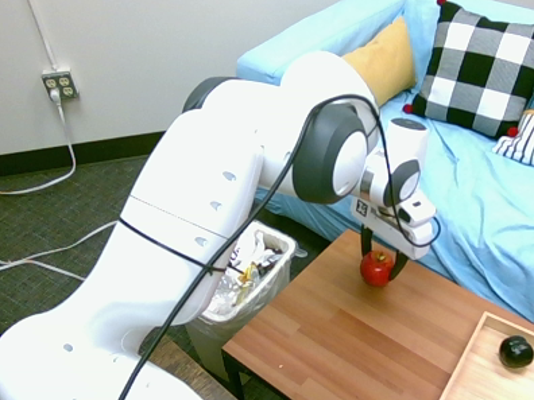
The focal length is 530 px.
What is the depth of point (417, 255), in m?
1.044
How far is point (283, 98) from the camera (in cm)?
55.6
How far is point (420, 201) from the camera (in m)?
1.033
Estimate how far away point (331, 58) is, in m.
0.622
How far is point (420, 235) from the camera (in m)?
1.021
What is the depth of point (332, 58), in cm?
62.2
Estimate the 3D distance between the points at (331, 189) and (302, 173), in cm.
3.4
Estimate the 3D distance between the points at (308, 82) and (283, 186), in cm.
13.6
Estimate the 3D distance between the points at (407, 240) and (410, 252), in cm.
2.5
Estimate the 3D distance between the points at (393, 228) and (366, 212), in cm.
8.1
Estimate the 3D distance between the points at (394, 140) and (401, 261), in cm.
27.5
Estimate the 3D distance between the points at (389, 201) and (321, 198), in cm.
39.1
